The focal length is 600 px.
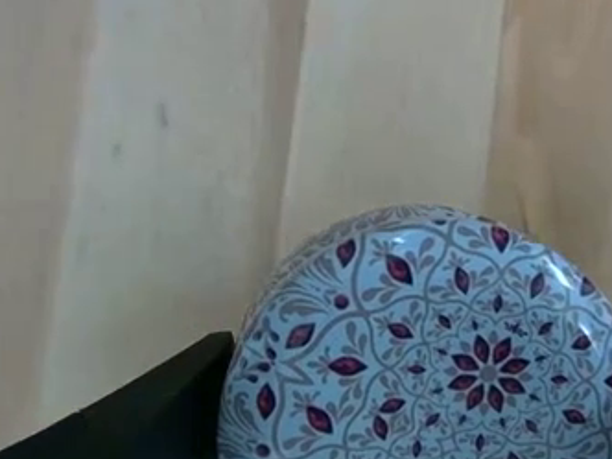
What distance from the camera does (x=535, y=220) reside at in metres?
0.129

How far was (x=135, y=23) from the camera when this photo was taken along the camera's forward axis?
0.460ft

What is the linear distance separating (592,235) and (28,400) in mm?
128

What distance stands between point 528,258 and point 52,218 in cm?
10.3

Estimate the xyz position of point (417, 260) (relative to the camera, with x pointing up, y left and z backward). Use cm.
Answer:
(-0.4, -1.5, -8.0)

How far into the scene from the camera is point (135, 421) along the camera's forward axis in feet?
0.239

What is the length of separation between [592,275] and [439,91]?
54mm

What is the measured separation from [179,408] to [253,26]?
0.090 metres

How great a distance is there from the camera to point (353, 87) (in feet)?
0.444

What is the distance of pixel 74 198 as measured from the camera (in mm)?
137

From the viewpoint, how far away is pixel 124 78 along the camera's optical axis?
0.457 ft

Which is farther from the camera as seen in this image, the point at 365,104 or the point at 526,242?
the point at 365,104

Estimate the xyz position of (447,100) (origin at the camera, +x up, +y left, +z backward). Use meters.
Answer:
(0.029, -0.032, -0.133)

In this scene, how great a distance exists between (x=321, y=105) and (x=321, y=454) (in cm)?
7.9

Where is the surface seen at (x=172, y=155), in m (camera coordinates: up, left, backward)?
(0.016, 0.029, -0.137)

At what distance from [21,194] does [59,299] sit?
0.025 m

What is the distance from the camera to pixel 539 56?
0.436 feet

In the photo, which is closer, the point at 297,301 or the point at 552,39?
the point at 297,301

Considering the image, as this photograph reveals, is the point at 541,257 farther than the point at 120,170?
No

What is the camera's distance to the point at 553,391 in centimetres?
8.0

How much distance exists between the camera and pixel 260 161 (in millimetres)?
135
